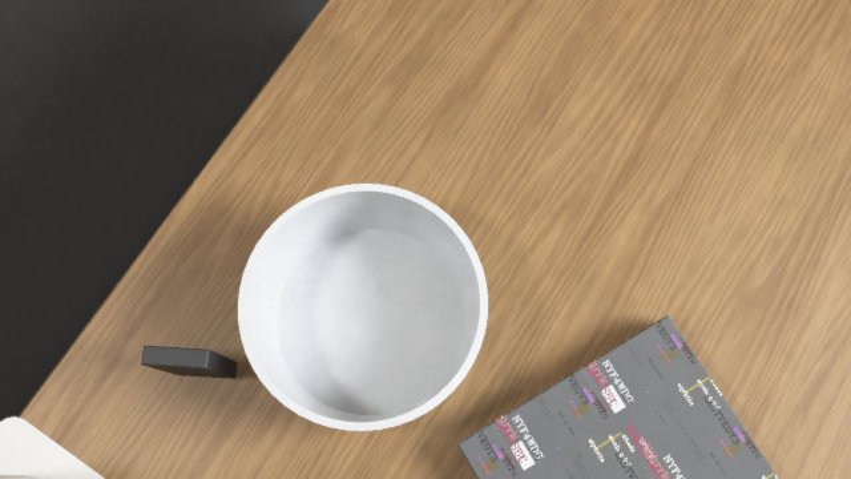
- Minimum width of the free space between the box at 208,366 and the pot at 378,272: 18 mm
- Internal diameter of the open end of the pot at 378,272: 135 mm
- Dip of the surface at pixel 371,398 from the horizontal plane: 0 deg
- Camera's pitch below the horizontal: 75 deg
